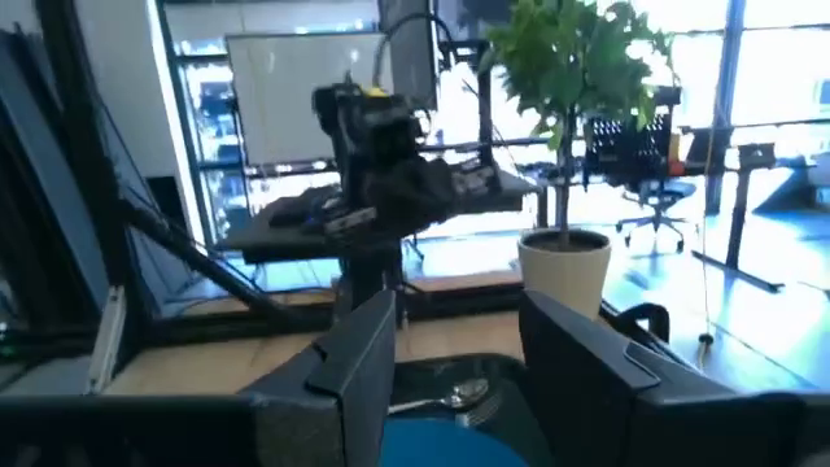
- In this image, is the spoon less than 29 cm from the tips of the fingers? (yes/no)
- no
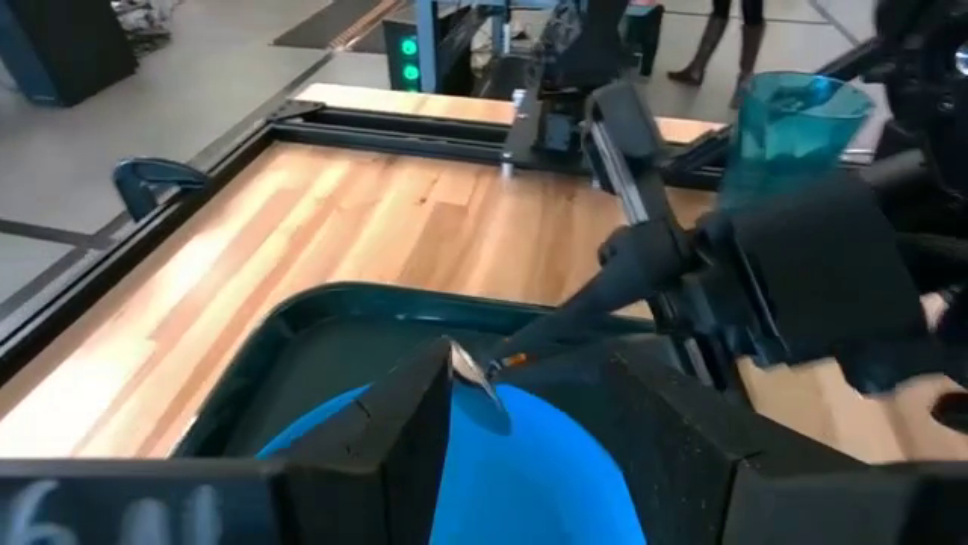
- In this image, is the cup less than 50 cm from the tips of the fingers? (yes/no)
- yes
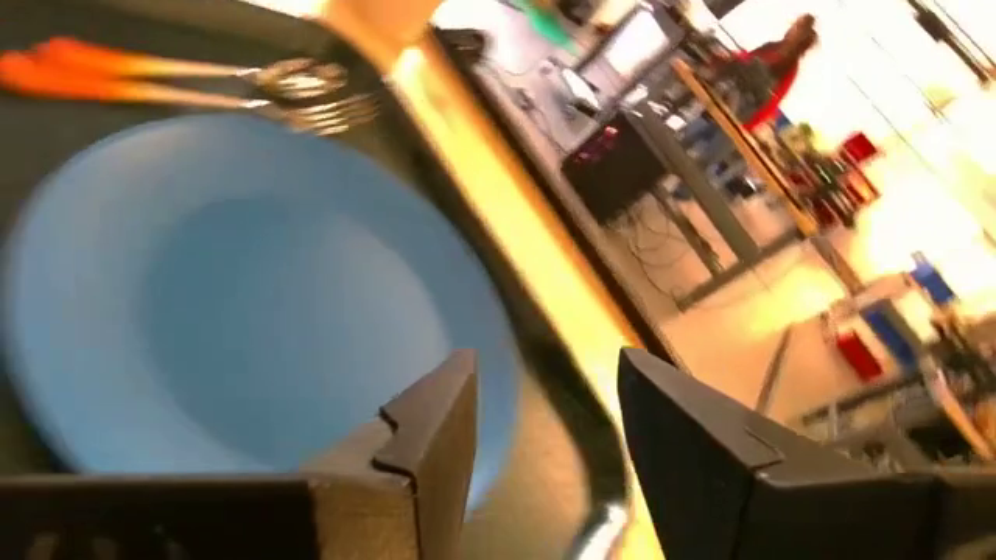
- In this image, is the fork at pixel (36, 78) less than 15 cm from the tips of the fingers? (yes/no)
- no
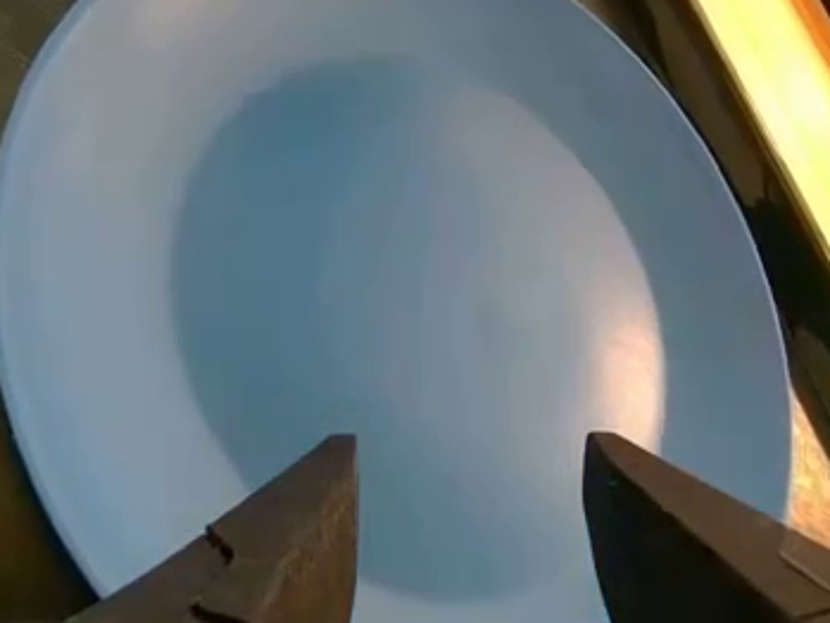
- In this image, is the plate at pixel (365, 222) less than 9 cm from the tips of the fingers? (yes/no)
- no
